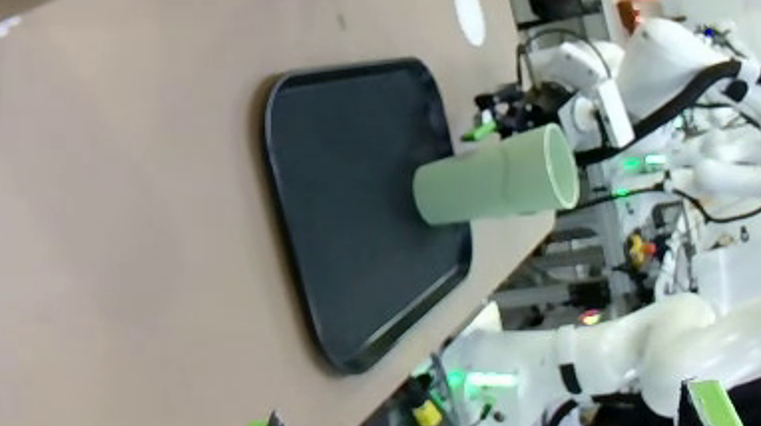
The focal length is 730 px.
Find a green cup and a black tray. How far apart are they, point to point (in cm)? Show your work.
Green cup: pixel (520, 174), depth ≈ 71.6 cm
Black tray: pixel (349, 132), depth ≈ 67.4 cm
Difference in the image plane ≈ 16.9 cm
Depth difference = 71.6 - 67.4 = 4.2 cm
Distance = √(difference in the image plane² + depth difference²) = √(16.9² + 4.2²) = 17.4 cm
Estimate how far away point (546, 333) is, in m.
1.11
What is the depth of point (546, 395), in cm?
109.0
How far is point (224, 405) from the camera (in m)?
0.46
